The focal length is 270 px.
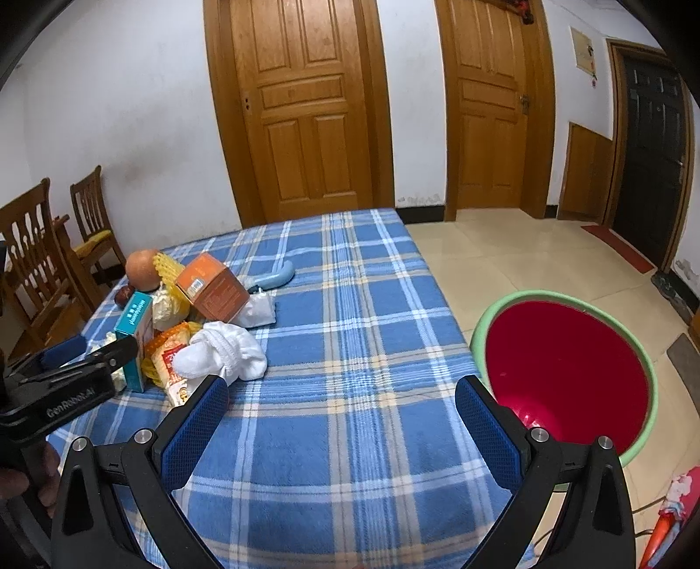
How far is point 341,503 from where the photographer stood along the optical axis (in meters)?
0.129

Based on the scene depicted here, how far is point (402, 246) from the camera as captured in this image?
34.7 centimetres

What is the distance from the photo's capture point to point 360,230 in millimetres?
397

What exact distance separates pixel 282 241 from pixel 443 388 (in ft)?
1.029

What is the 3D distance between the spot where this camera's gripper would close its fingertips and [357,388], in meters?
0.073

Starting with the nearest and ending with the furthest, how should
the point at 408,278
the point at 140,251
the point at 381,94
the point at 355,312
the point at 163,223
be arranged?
the point at 355,312, the point at 408,278, the point at 140,251, the point at 381,94, the point at 163,223

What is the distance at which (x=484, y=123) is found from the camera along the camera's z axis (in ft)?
4.688

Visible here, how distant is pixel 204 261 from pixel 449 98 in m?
1.676

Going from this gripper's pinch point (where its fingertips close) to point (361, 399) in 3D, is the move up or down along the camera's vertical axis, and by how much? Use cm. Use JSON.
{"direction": "down", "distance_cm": 3.6}

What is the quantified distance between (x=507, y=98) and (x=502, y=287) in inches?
59.08

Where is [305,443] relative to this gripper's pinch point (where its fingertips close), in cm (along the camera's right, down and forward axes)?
(-2.8, 6.1, 3.5)

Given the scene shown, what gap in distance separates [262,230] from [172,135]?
1.388 m

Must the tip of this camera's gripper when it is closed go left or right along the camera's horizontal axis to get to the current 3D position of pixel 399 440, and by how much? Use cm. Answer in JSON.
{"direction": "right", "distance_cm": 3.5}

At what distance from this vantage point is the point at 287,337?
0.803 ft

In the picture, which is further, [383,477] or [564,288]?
[564,288]

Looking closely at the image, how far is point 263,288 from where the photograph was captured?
0.301 metres

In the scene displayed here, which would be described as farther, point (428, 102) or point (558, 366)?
point (428, 102)

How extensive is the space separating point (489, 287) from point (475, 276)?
0.342 ft

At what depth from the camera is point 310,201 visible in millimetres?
1752

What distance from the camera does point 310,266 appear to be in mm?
336

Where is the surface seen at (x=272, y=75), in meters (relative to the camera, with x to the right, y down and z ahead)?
(-0.438, -1.370, 1.190)

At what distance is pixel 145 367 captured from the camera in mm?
185

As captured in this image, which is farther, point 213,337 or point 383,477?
point 213,337

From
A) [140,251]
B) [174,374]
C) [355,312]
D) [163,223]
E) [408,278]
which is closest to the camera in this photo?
[174,374]

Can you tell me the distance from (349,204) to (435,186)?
1.956 feet

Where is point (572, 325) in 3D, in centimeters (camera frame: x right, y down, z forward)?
(30.1, 3.4, 26.2)

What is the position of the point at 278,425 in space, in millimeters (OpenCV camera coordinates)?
(-47, 90, 176)
